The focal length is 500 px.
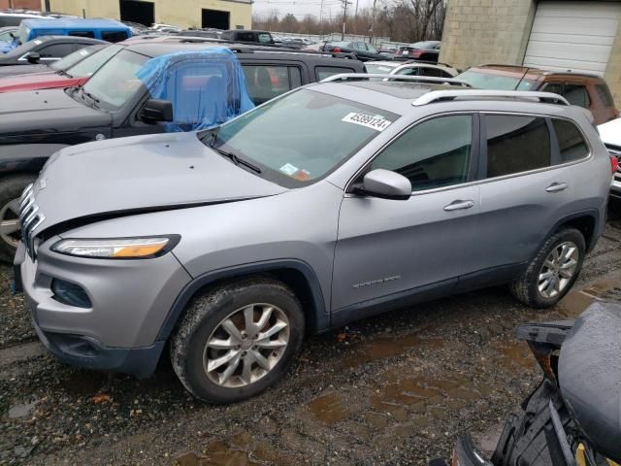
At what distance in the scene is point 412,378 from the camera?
3205mm

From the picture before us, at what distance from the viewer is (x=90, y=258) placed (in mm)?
2316

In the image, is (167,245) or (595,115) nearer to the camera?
(167,245)

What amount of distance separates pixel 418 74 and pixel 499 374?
899 centimetres

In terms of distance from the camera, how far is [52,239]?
2.45 m

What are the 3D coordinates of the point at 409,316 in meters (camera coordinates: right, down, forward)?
(0.78, 0.66, 3.91)

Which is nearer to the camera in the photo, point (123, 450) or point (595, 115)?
point (123, 450)

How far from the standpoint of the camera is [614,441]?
1210 mm

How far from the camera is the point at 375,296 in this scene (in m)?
3.11

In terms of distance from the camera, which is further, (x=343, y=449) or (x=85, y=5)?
(x=85, y=5)

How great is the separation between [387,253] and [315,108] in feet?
3.94

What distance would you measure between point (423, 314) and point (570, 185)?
1501 mm

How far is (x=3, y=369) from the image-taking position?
2.92 m

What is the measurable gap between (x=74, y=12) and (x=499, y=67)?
105 ft

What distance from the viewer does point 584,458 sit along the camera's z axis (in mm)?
1358

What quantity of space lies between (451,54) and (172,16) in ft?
81.8

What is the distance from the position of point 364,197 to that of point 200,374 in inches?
52.0

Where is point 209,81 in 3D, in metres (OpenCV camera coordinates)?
(-1.02, -1.52, 5.00)

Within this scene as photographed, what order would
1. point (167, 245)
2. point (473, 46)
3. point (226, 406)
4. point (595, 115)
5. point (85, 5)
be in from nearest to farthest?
point (167, 245) → point (226, 406) → point (595, 115) → point (473, 46) → point (85, 5)

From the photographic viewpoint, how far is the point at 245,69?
17.3 ft

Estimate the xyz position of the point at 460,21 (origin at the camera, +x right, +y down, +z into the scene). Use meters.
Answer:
(5.66, -7.97, 18.80)

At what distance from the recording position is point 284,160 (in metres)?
3.11

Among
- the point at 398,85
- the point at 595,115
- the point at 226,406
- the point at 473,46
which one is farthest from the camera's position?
the point at 473,46
